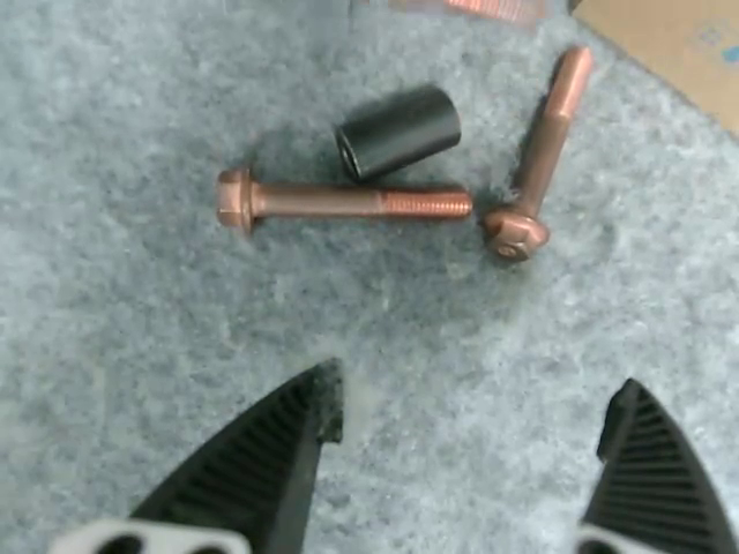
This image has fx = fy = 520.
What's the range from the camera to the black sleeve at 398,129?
Somewhere near 0.151 meters.
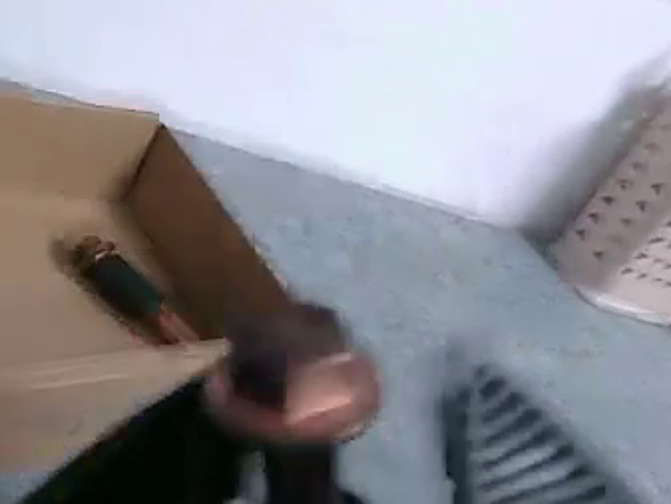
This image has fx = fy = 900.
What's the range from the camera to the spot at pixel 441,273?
Somewhere near 0.610 meters.
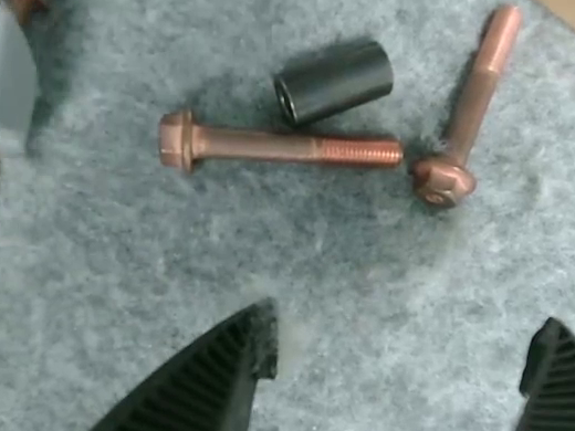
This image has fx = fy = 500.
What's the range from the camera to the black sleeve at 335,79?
Somewhere near 0.151 meters.
